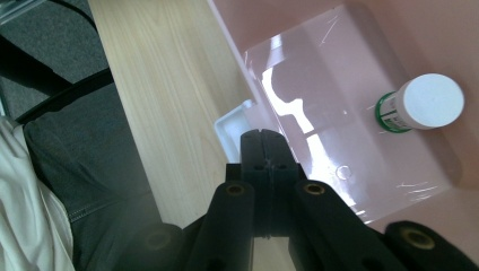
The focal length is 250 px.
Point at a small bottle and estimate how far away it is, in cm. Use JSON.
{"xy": [425, 105], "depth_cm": 17.7}
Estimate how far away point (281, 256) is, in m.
0.237
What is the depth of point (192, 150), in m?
0.257
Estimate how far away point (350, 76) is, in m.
0.240
